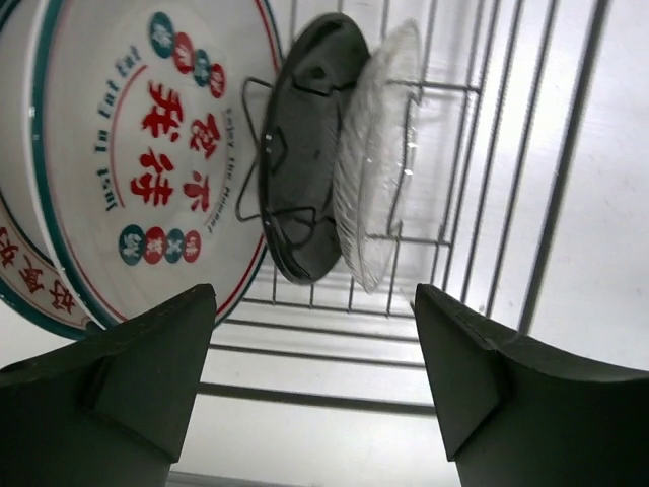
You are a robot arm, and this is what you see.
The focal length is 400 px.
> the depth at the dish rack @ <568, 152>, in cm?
29.6
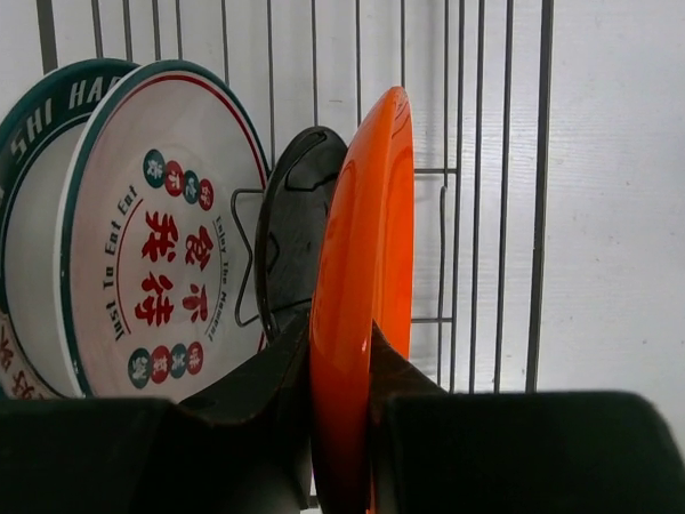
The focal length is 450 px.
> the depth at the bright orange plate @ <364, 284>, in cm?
8.0
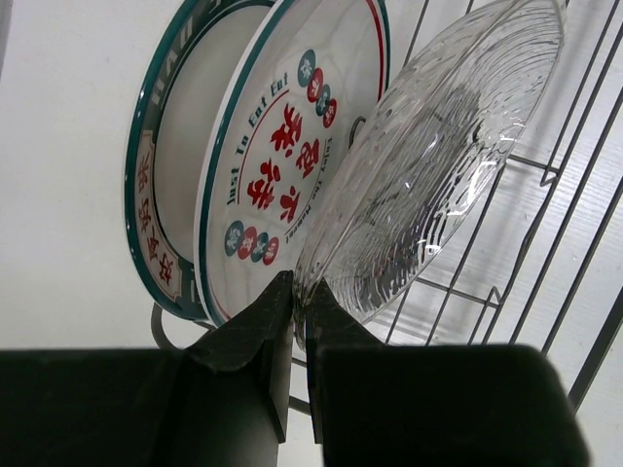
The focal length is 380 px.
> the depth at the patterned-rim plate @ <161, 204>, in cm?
16.7
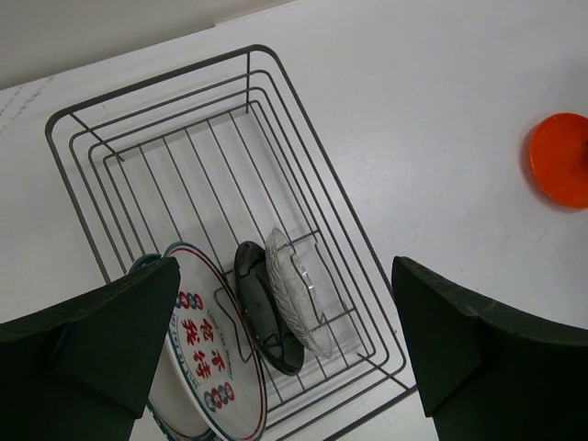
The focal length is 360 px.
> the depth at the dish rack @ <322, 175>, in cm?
49.3
